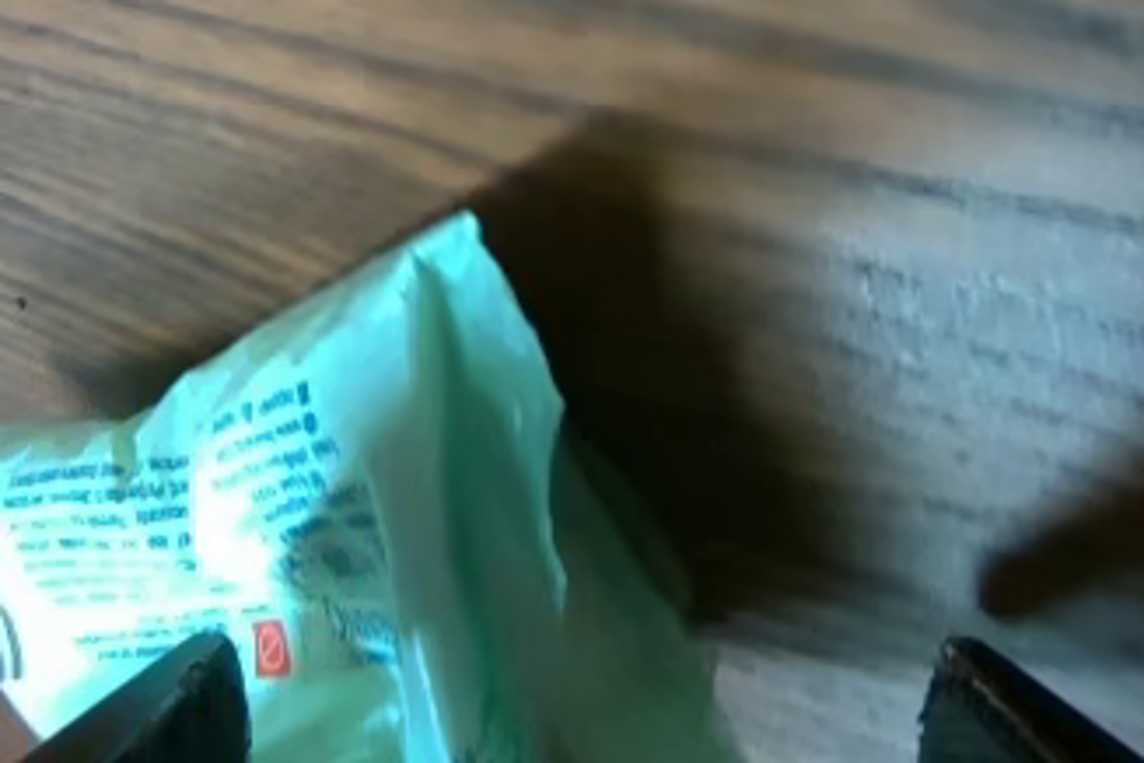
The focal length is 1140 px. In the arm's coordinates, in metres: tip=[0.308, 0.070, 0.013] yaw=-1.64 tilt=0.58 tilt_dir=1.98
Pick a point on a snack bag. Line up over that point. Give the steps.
Snack bag: pixel (334, 509)
Going straight down, the gripper lands at: (574, 697)
Error right in the picture ≈ -0.019 m
Error up in the picture ≈ 0.017 m
Picture right, in the arm's axes = (cos(yaw), sin(yaw)) = (cos(-1.64), sin(-1.64)) = (-0.069, -0.998)
Picture up, in the arm's axes = (-sin(yaw), cos(yaw)) = (0.998, -0.069)
Move = error right × picture right + error up × picture up = -0.019 × (-0.069, -0.998) + 0.017 × (0.998, -0.069) = (0.018, 0.018) m
New position = tip + move = (0.308, 0.070) + (0.018, 0.018) = (0.326, 0.088) m
Distance to move = √(0.018² + 0.018²) = 0.025 m
Lined up before moving (within 0.02 m)? 0.025 ≥ 0.02, so no
